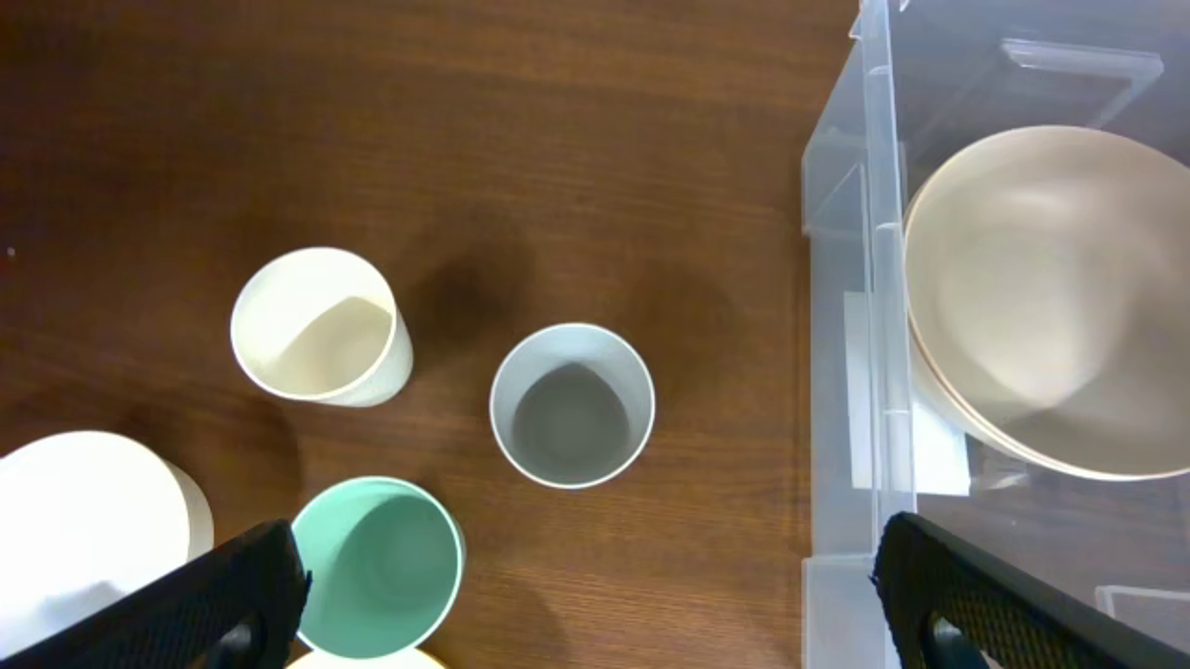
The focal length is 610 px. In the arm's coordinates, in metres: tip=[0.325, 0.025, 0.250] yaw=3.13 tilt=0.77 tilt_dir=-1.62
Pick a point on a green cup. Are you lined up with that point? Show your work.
Green cup: at (382, 549)
Going straight down, the gripper lands at: (578, 534)
Gap right in the image ≈ -0.109 m
Gap up in the image ≈ -0.008 m
Image right, in the arm's axes = (cos(yaw), sin(yaw)) = (cos(3.13), sin(3.13)) = (-1.000, 0.012)
Image up, in the arm's axes = (-sin(yaw), cos(yaw)) = (-0.012, -1.000)
Move = gap right · image right + gap up · image up = -0.109 · (-1.000, 0.012) + (-0.008) · (-0.012, -1.000) = (0.109, 0.007) m
Goal = tip + move = (0.325, 0.025) + (0.109, 0.007) = (0.434, 0.032) m
Distance to move = √(0.109² + 0.007²) = 0.109 m
Lined up (within 0.02 m)? 0.109 ≥ 0.02, so no
